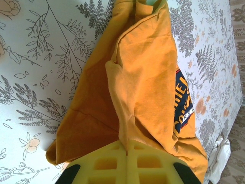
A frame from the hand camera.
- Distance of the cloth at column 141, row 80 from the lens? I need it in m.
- 0.221 meters
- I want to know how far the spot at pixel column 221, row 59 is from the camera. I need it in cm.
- 45.9 centimeters
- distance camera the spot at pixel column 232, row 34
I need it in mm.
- 469 millimeters
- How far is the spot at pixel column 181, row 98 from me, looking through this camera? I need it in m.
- 0.313 meters
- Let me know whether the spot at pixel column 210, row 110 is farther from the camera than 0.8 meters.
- No
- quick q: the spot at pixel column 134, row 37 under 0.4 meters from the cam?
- Yes
